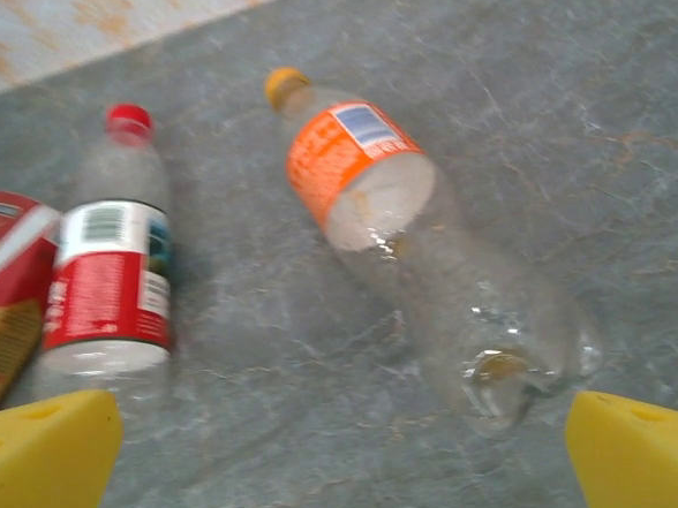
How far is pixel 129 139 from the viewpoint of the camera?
313 mm

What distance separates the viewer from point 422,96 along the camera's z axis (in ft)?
1.055

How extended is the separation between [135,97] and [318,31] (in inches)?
7.09

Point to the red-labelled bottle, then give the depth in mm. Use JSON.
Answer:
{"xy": [113, 268], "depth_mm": 253}

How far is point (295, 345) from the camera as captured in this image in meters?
0.262

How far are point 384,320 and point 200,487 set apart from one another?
5.21 inches

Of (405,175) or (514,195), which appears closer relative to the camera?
(405,175)

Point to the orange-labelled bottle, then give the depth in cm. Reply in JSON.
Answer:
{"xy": [366, 171], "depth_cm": 21.6}

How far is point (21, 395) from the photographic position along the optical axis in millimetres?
297

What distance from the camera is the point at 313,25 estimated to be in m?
0.393

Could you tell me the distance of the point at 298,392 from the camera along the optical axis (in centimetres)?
24.9

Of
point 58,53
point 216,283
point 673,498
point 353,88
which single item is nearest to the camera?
point 673,498

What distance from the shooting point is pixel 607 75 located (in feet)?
0.944

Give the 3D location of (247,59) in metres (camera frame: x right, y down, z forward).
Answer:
(-0.081, -0.173, 0.395)

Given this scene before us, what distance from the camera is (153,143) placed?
14.82 inches

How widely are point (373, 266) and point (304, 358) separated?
0.073 meters

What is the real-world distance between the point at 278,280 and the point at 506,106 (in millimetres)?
190

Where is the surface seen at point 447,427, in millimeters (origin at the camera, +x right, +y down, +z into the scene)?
(53, 85, 221)

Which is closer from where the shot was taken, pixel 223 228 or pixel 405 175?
pixel 405 175

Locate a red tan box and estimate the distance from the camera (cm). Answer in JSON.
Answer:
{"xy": [1, 292], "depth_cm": 27.4}
